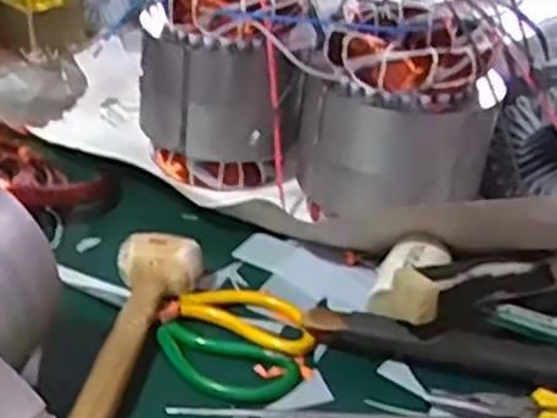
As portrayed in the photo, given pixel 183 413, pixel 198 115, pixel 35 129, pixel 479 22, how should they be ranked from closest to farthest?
pixel 183 413 → pixel 479 22 → pixel 198 115 → pixel 35 129

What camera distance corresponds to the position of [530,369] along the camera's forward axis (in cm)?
54.0

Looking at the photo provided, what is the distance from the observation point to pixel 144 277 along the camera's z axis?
0.580m

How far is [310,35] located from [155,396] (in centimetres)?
38.6

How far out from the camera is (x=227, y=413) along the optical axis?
0.509m

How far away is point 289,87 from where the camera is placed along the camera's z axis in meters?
0.691

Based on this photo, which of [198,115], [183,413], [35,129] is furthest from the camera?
[35,129]

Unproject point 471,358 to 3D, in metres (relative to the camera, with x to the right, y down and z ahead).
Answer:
(0.131, 0.103, 0.546)

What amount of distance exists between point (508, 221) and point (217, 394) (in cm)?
23.2

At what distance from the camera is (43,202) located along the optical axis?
2.277 feet

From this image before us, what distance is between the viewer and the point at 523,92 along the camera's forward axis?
725mm

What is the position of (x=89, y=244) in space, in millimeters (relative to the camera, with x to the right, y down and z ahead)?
(-160, 30, 658)

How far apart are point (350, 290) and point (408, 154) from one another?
0.119 meters

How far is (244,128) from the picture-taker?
28.66 inches

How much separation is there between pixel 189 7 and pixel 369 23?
15.6cm

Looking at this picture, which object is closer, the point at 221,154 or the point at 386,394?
the point at 386,394

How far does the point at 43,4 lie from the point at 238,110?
420mm

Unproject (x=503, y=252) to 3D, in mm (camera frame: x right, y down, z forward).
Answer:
(170, 33, 606)

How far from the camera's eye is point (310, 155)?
2.224ft

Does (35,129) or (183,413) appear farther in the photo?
(35,129)

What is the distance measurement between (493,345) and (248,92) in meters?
0.310

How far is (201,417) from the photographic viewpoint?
0.503 m

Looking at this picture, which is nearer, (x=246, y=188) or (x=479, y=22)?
(x=479, y=22)
